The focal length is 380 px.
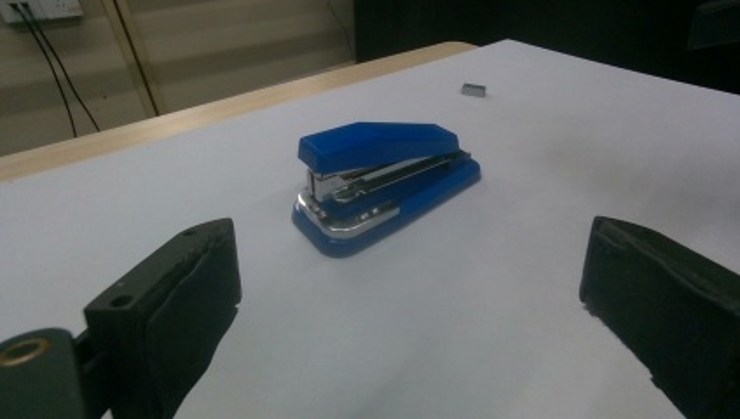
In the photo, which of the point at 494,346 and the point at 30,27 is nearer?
the point at 494,346

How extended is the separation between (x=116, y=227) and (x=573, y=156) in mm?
337

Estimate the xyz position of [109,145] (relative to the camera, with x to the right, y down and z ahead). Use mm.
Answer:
(-250, -61, 360)

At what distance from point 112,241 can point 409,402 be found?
196mm

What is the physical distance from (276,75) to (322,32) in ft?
0.872

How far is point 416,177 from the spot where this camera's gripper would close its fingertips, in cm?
14.4

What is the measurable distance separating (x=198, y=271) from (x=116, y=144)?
0.369 meters

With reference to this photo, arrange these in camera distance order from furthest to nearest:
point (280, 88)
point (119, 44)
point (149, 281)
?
point (119, 44)
point (280, 88)
point (149, 281)

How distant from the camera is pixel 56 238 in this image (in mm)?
230

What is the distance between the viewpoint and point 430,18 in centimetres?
112.9

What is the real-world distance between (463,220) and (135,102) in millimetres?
1363

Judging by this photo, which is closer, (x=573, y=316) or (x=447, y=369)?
(x=447, y=369)

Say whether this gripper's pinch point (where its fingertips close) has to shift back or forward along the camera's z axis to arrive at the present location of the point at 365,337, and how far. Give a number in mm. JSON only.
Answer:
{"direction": "forward", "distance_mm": 65}

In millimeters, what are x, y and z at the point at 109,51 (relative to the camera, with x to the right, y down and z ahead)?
(-794, -481, 1140)

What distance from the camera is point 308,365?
6.60 inches

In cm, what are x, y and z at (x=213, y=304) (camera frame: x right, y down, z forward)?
(-3.2, 1.9, 7.6)

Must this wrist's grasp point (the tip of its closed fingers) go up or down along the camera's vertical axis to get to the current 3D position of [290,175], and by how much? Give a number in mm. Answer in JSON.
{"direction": "up", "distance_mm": 33}

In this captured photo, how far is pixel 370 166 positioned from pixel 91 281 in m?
0.166

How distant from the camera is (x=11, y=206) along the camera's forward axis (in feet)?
0.829

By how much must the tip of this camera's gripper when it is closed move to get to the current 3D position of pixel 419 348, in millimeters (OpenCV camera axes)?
(13, 56, 61)

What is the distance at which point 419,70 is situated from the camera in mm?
456

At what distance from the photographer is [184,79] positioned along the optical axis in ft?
4.336

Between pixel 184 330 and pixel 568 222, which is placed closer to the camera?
pixel 184 330

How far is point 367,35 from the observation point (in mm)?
1400

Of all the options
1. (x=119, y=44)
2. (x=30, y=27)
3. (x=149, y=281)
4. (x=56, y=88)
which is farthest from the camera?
(x=119, y=44)

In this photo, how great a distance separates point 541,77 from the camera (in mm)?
443

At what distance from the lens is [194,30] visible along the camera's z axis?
127.2cm
